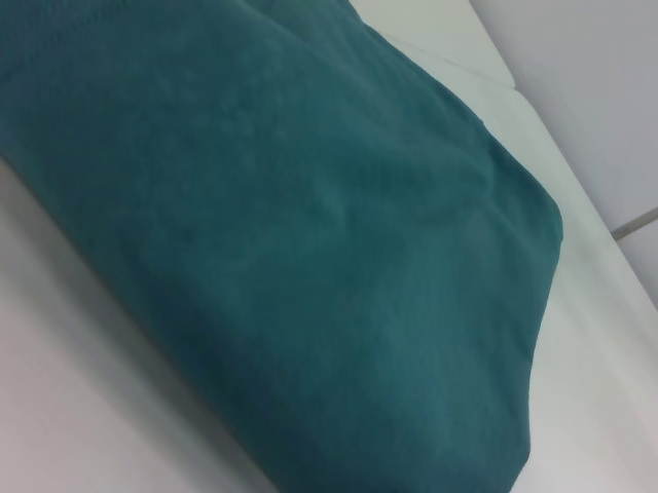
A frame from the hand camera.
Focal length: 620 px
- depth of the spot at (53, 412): 161 mm
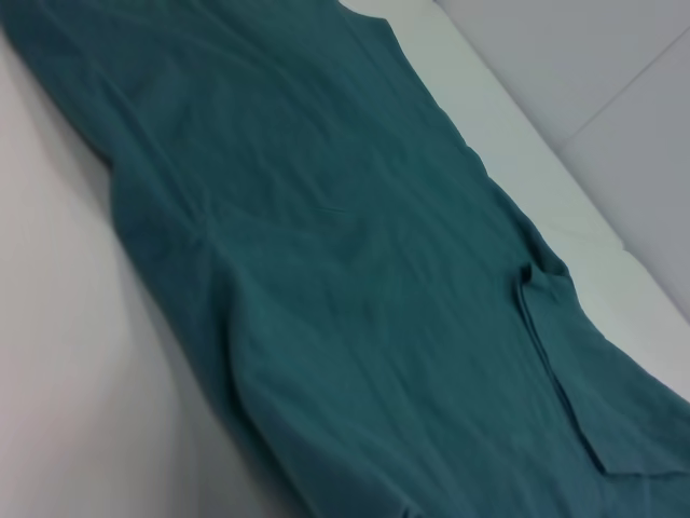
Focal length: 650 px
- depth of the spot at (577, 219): 840 mm
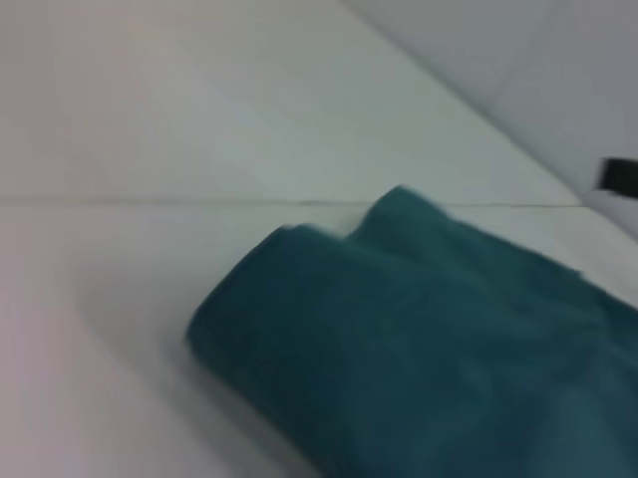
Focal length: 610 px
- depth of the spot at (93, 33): 484 mm
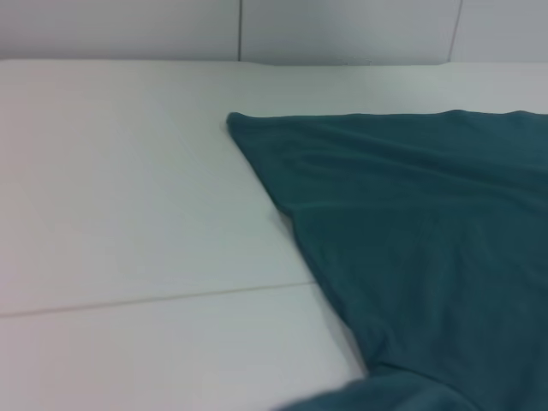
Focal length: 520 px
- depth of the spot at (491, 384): 308 mm
